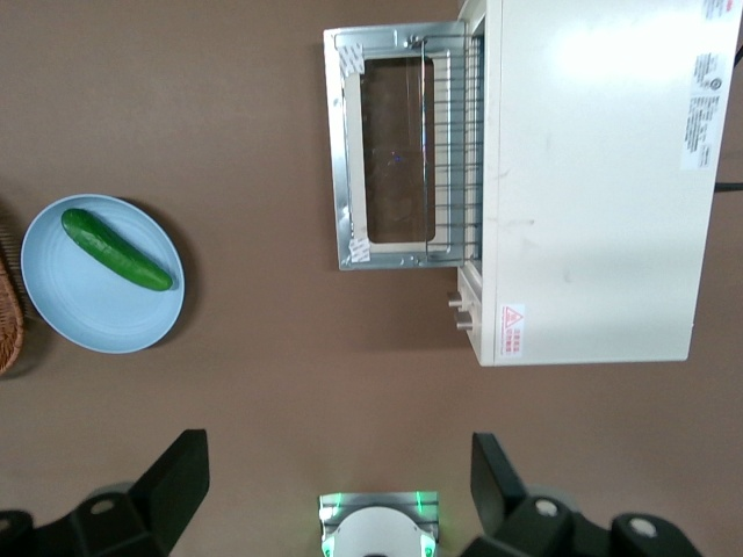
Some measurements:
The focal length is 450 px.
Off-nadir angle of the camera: 15°
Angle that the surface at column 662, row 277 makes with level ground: 1°
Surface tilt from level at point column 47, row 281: 29°
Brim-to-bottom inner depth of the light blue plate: 18 mm
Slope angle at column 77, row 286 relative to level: 1°
